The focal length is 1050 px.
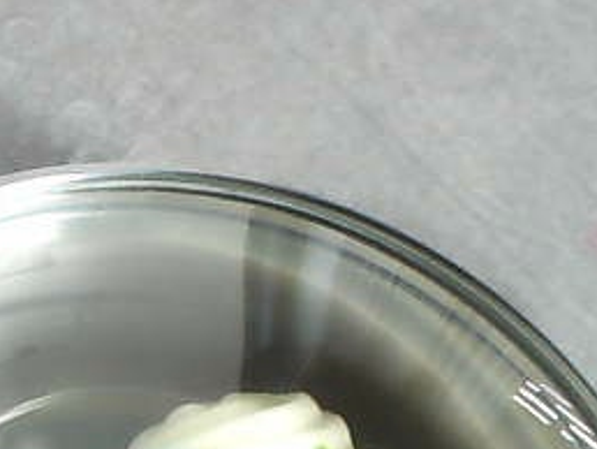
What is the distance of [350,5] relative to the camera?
36.6cm

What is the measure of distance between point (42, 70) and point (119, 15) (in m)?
0.03

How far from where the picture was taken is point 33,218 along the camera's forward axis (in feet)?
0.54

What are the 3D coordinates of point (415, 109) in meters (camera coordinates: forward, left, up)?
(0.358, -0.038, 0.038)

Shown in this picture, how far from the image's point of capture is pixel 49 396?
17.7 centimetres

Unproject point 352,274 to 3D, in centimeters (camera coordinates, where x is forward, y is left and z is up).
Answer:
(17.8, -0.9, -0.8)

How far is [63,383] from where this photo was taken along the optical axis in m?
0.18

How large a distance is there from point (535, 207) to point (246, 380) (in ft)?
0.65

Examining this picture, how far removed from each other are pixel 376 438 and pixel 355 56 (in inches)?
7.99

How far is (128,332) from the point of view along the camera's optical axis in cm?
17.7

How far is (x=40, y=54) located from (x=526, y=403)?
0.709 ft

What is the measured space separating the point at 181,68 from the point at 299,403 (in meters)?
0.19

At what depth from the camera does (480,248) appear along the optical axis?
0.35 meters

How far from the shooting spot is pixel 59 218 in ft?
0.55

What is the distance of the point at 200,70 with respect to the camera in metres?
0.34

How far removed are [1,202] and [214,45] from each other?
0.643 feet

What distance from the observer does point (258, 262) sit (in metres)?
0.18

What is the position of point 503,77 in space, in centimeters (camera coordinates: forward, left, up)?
(37.1, -6.9, 4.9)
